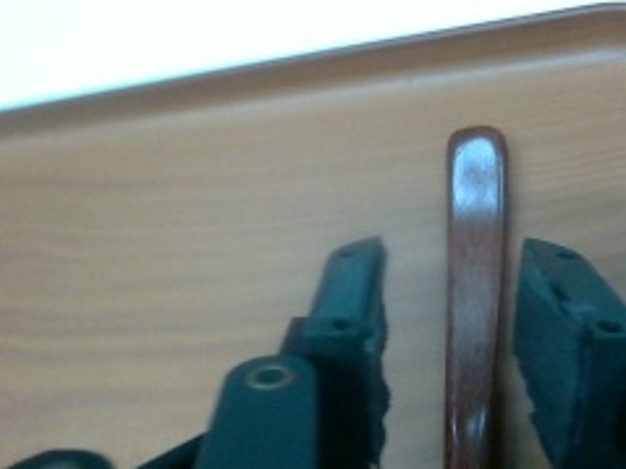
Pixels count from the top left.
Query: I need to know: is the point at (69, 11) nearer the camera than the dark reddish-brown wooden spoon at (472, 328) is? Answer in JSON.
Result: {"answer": false}
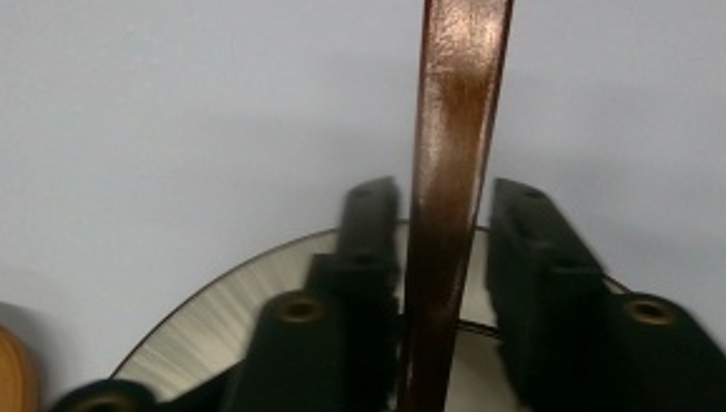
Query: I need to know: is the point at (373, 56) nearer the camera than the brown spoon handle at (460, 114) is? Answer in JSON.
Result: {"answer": false}
